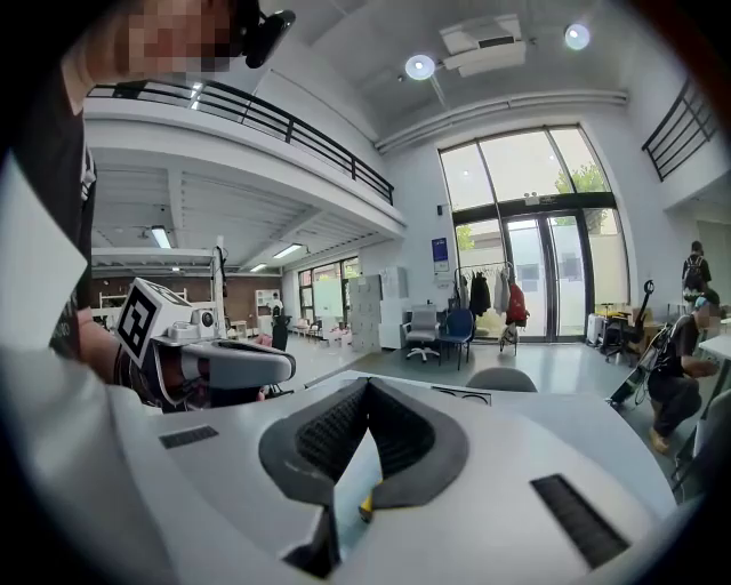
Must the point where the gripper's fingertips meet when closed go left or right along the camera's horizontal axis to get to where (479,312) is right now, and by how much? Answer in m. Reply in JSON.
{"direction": "right", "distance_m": 1.903}

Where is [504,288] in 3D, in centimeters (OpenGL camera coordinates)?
(210.3, 8.9, -228.6)

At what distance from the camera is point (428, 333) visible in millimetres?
2654

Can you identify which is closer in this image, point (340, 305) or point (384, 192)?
point (384, 192)

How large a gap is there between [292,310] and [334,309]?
1.276 meters

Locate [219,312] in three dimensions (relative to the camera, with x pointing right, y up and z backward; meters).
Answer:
(-1.212, -0.149, -1.140)

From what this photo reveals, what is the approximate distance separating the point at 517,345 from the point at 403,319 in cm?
220.9

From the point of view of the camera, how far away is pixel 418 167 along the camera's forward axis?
328.7 centimetres

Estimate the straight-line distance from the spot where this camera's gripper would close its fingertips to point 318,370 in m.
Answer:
3.157

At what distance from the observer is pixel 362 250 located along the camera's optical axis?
4.234 metres

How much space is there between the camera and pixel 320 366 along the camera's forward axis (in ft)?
9.979

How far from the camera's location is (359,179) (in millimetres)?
2869

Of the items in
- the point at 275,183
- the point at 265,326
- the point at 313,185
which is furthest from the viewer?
the point at 265,326

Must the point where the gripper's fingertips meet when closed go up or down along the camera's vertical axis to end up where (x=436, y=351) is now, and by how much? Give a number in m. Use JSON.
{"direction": "down", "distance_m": 0.936}

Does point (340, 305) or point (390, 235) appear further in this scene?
point (340, 305)

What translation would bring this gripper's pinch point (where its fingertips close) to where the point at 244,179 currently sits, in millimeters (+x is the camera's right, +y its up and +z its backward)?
(-1211, 1175, -1184)

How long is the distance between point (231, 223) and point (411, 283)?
3.641 meters

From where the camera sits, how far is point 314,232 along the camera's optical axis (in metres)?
3.453

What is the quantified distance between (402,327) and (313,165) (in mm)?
2702

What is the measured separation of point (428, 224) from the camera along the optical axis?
324.8cm

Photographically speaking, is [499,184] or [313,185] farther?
[499,184]

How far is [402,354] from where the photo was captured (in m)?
2.981

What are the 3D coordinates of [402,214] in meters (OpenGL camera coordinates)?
(0.734, 1.757, -3.549)

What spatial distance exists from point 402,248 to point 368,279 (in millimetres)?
996

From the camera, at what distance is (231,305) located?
14.648 feet

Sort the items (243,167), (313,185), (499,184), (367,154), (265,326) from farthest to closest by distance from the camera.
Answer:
(265,326) > (367,154) > (499,184) > (313,185) > (243,167)

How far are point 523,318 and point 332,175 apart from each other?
11.236 feet
